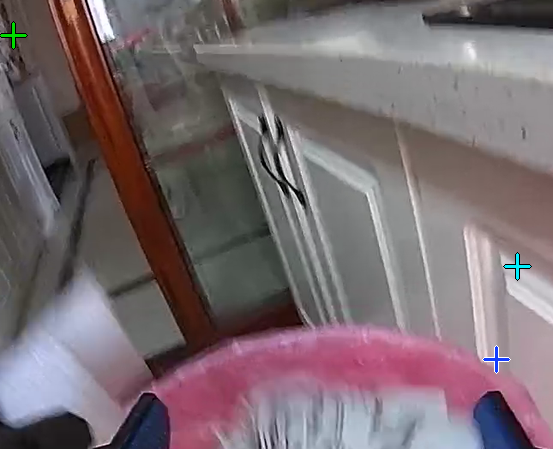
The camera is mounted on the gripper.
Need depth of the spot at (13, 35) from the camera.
Maybe 446.8 cm.
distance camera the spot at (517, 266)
Roughly 28.4 cm.
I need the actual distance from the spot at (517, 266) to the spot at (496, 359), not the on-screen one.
Roughly 8.7 cm.
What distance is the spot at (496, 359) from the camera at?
Around 33.6 cm.
